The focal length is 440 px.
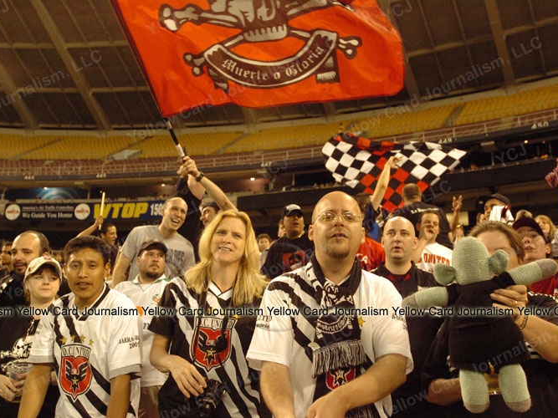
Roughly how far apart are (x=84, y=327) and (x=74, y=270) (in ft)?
1.14

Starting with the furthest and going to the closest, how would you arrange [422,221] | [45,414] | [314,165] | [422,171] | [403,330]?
[314,165] → [422,171] → [422,221] → [45,414] → [403,330]

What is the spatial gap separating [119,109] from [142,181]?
13.2ft

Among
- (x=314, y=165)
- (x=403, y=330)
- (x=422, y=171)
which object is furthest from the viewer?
(x=314, y=165)

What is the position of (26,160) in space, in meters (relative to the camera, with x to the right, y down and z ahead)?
(-12.73, -2.47, 22.42)

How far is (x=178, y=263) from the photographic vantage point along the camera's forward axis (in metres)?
4.07

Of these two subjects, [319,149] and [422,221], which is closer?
[422,221]

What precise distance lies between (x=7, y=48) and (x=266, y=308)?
2258cm

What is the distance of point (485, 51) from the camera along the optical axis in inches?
676

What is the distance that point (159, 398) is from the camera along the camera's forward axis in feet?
7.58

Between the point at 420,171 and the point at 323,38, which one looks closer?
the point at 323,38

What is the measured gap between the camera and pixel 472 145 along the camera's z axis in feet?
53.2

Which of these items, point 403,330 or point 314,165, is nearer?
point 403,330

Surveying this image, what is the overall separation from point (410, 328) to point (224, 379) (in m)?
1.01

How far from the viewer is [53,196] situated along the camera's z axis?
22.3 metres

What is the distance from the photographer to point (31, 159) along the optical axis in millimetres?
22539

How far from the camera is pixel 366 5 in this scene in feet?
14.3

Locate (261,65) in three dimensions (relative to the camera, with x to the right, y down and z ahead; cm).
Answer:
(-18, -143, 442)

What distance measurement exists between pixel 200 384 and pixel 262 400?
1.08ft

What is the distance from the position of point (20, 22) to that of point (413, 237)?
21.2 m

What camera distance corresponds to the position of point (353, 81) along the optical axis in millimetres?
4344

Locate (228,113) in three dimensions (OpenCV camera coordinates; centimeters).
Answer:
(-253, -483, 2231)

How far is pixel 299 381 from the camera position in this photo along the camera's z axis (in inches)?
76.9
